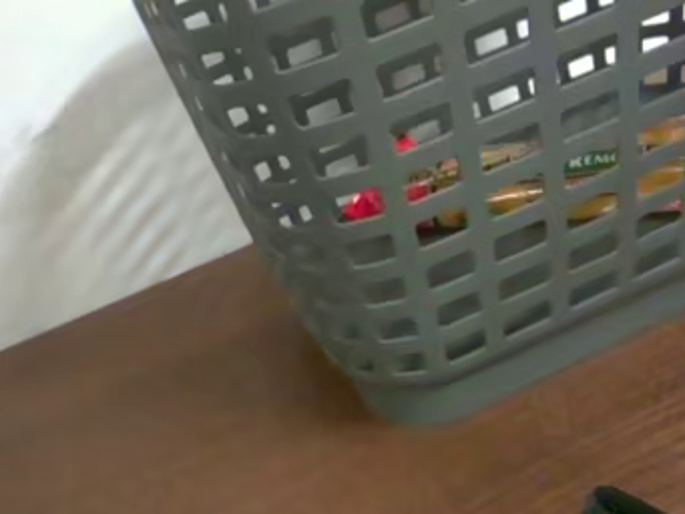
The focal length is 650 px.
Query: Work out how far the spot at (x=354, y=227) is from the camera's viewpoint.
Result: around 0.267 metres
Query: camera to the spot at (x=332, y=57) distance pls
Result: around 0.230 metres
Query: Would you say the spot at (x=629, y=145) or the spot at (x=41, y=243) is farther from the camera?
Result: the spot at (x=41, y=243)
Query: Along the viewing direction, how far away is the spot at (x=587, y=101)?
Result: around 0.278 metres
